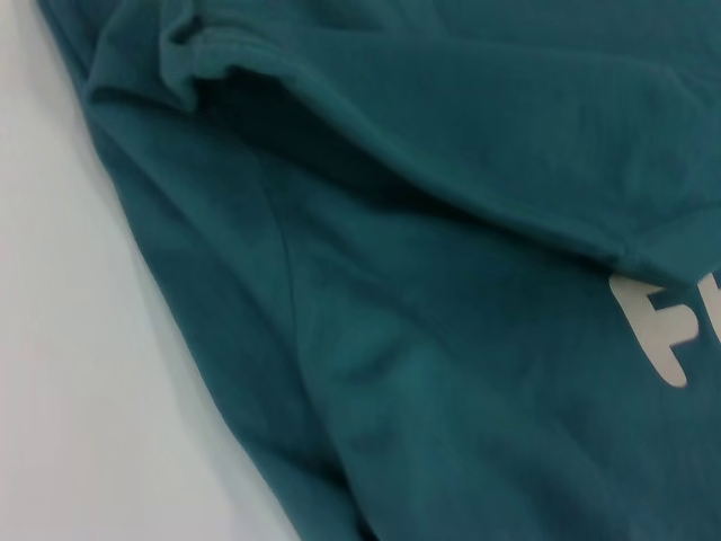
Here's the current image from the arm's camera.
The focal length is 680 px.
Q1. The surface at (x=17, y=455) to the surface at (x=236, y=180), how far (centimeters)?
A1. It comes to 9.7 cm.

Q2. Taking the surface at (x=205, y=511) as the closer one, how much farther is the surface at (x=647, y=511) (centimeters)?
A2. The surface at (x=647, y=511) is farther by 3.3 cm.

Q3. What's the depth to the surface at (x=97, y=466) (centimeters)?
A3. The surface at (x=97, y=466) sits about 18.0 cm away.

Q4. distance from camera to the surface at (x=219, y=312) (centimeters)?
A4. The camera is 20.0 cm from the surface at (x=219, y=312).

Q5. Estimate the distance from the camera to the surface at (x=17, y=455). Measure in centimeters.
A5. 17.5 cm, roughly.

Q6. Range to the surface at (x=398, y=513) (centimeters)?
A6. The camera is 19.0 cm from the surface at (x=398, y=513).

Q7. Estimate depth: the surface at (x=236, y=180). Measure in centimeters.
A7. Roughly 21.4 cm.

